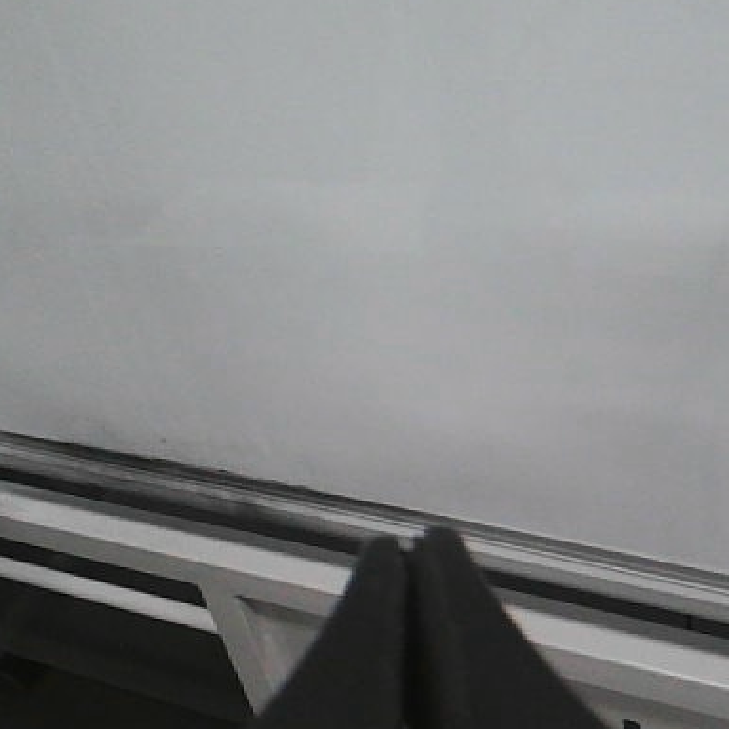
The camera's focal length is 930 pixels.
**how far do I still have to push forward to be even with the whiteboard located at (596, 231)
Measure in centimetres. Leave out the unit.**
13.1

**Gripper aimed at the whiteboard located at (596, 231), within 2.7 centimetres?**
no

